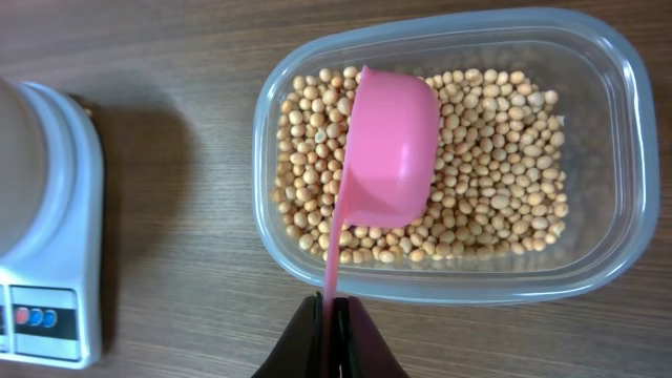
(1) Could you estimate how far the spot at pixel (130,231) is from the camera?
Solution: roughly 26.1 cm
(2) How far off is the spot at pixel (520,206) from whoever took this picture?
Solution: roughly 16.8 cm
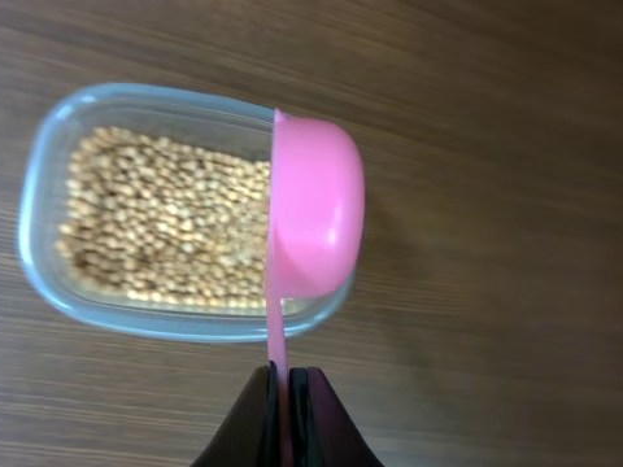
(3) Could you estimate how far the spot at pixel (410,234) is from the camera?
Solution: roughly 32.2 cm
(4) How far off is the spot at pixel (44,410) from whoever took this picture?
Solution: roughly 22.6 cm
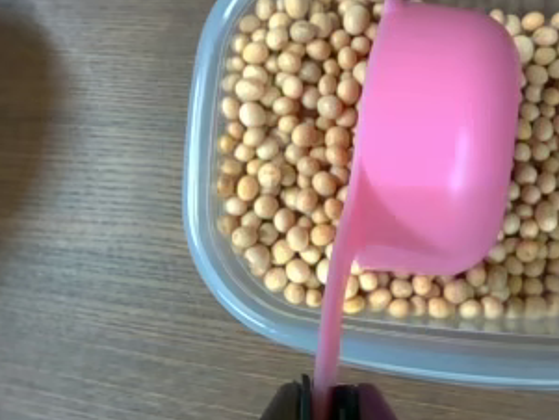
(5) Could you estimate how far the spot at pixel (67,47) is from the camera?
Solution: roughly 26.1 cm
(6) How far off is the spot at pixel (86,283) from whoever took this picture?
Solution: roughly 25.3 cm
